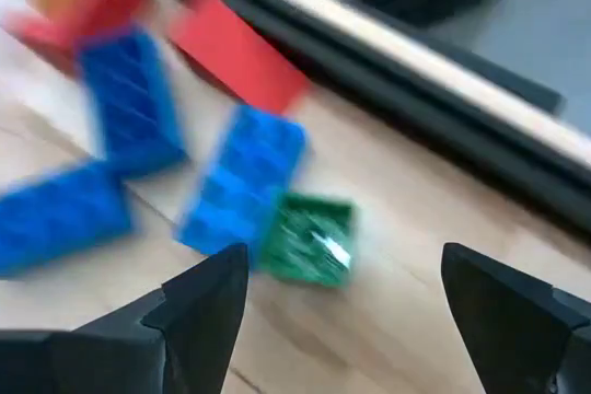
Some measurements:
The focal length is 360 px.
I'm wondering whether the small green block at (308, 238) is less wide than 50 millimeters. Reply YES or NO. YES.
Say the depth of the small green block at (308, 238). Estimated at 13.5 centimeters.
